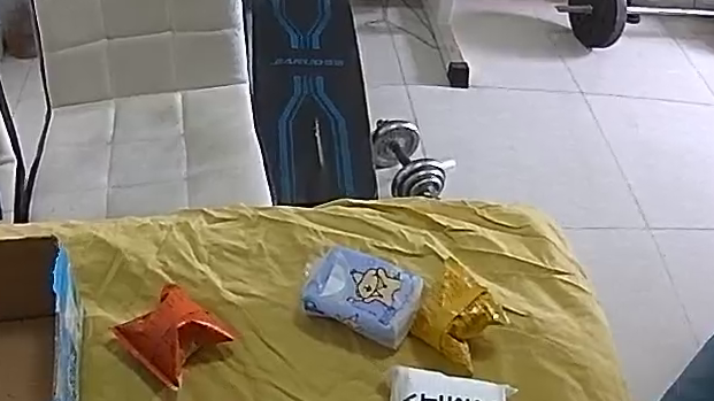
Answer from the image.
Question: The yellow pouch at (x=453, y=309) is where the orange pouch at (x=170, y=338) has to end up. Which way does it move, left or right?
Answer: right

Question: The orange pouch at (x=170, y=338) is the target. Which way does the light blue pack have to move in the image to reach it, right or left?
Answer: left

